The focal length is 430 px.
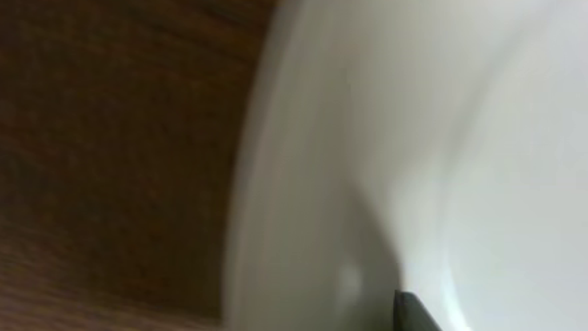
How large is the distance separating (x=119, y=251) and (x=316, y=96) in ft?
0.173

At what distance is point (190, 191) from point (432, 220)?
0.181 ft

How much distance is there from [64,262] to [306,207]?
5.2 centimetres

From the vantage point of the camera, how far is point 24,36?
86mm

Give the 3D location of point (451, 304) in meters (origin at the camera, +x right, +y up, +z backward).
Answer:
(0.039, -0.034, -0.103)

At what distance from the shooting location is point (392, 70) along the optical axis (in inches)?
3.61

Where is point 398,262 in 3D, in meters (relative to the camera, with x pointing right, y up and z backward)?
(0.025, -0.023, -0.100)

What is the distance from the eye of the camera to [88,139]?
9.0cm

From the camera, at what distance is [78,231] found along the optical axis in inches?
3.66

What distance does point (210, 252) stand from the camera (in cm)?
9.6

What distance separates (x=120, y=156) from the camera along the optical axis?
0.091 metres

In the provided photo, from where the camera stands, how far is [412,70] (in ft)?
0.302

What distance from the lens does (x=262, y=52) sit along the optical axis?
0.090m

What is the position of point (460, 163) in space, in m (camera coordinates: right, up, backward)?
(0.039, 0.000, -0.097)

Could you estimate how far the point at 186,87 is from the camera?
0.293 ft

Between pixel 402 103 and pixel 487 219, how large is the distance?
36mm

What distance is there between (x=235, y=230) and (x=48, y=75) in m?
0.048
